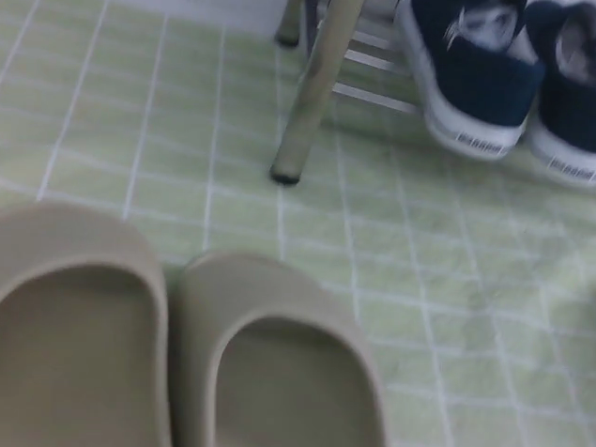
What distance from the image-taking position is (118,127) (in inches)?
23.89

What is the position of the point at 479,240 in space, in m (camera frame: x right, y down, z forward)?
(0.135, 0.013, 0.624)

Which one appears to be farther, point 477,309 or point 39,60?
point 39,60

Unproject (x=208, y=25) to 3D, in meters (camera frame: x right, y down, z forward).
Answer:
(-0.076, -0.173, 0.767)

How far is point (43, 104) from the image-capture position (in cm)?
60.2

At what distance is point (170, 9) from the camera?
772 mm

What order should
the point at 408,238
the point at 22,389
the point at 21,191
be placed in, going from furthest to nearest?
the point at 408,238 > the point at 21,191 > the point at 22,389

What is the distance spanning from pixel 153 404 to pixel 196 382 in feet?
0.066

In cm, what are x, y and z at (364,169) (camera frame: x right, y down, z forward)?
(5.1, -4.2, 65.5)

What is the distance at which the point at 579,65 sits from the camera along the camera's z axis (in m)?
0.597

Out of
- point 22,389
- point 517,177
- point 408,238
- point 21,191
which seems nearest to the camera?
point 22,389

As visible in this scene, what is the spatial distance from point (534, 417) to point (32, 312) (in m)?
0.284

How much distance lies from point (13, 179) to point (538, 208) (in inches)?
15.59

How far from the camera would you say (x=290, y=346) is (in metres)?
0.466

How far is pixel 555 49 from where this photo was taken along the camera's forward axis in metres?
0.612

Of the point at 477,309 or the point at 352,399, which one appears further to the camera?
the point at 477,309

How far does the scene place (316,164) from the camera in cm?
64.1

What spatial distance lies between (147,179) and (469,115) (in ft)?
0.705

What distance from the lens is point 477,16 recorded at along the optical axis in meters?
0.630

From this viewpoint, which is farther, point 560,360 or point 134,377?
point 560,360

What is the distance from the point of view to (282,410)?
427 millimetres

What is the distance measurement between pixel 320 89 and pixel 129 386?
249 millimetres

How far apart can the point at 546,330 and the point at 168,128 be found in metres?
0.301
